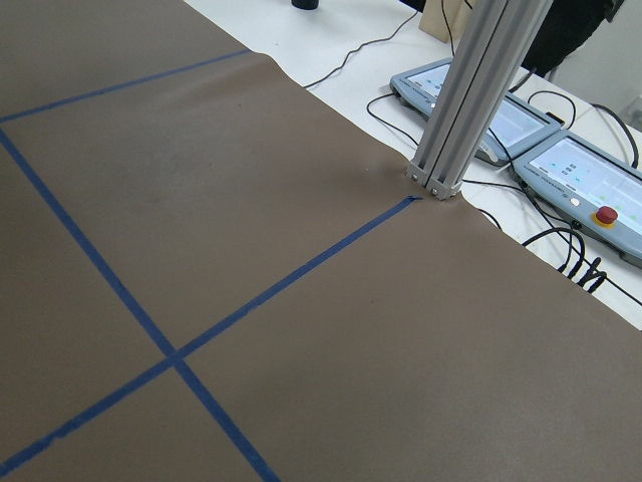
range to pixel <46, 329>: 40.1 centimeters
viewer distance to pixel <36, 55>: 66.8 centimeters
real distance pixel <364, 304> to pixel <149, 296>: 21.0 centimeters
distance camera to pixel <149, 296>: 43.9 centimeters
pixel <364, 304> observed depth: 47.3 centimeters
pixel <193, 285>/pixel <151, 30> farther from lens: pixel <151, 30>
pixel <571, 232> to pixel <36, 55> straight line: 78.0 centimeters
